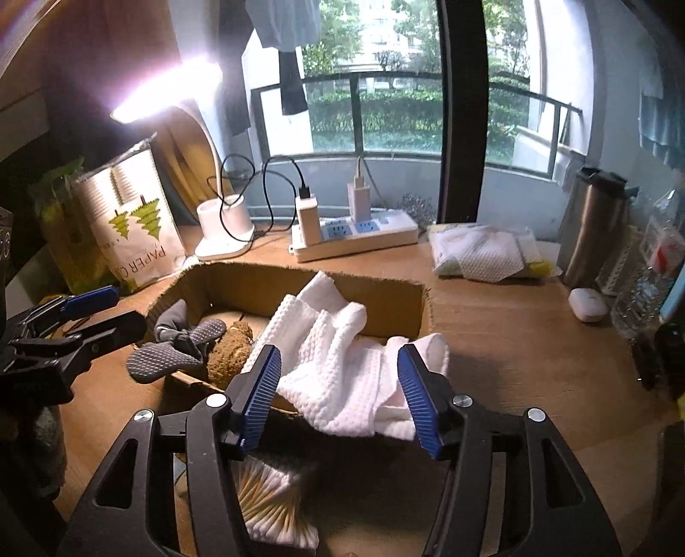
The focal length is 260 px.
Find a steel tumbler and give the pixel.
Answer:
(595, 232)

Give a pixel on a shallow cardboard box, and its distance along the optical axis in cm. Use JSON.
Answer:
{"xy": [240, 283], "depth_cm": 27.6}

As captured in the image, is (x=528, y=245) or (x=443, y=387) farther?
(x=528, y=245)

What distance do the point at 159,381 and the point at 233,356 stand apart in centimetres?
12.5

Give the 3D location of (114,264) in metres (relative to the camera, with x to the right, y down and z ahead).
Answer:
(-0.361, -0.025, 0.310)

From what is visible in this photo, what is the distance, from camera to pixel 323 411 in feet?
0.429

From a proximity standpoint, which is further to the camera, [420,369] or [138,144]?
[138,144]

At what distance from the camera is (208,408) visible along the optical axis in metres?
0.067

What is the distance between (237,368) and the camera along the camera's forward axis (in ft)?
0.639

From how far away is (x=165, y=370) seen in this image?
6.07 inches

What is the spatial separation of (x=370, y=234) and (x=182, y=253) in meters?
0.314

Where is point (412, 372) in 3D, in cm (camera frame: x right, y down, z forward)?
(2.9, 3.6, 9.5)

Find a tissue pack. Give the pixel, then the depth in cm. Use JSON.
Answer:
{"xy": [484, 253], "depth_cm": 30.0}

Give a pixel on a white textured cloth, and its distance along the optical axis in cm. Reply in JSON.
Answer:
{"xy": [338, 364], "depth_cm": 16.5}

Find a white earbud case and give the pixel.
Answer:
(588,304)

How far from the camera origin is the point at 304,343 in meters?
0.200

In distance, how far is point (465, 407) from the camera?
0.068 m

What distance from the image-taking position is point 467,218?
0.448 metres

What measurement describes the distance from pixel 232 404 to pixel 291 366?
0.408ft

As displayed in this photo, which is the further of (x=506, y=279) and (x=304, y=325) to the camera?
(x=506, y=279)

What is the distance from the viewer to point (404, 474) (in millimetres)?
154

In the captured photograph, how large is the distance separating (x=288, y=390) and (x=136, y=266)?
1.146ft
